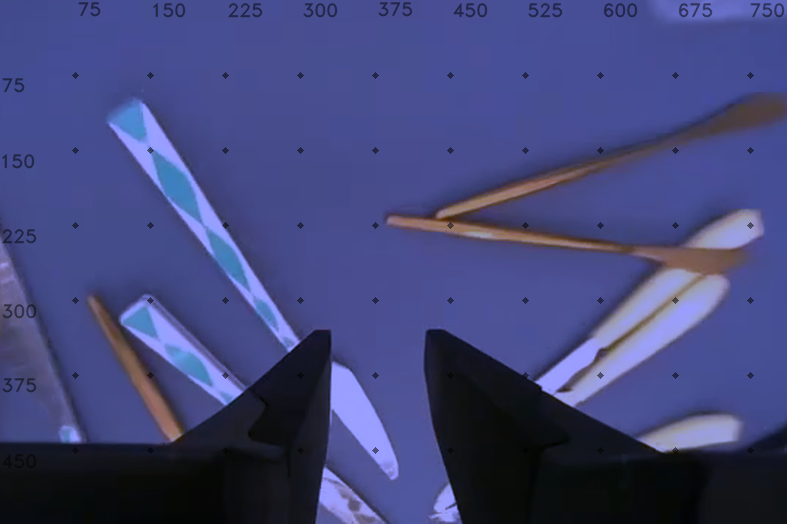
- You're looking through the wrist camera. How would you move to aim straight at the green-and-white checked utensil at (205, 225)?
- left: 64mm / up: 4mm
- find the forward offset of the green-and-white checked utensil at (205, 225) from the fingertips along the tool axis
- 94mm
